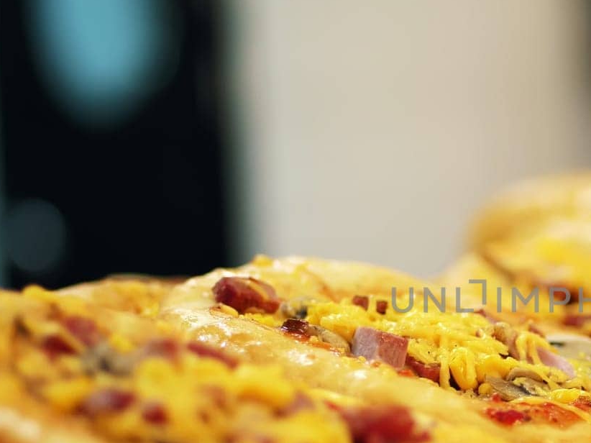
1. Can you estimate how far the mini pizza at x=449, y=363 is from the bacon piece at x=382, y=428?
55 mm
2. The mini pizza at x=449, y=363 is how far from the camera?
395 mm
3. does the bacon piece at x=382, y=428 exceed 200 mm in distance from the camera
Yep
4. What depth would a depth sensor at the camera report for the spot at x=62, y=438?
318 mm
5. Estimate, in the real 3D scene, the distance from the spot at x=80, y=398 to the spot at x=276, y=416.
37 mm
6. Find the distance between the spot at x=32, y=336 and the camera.
344 mm
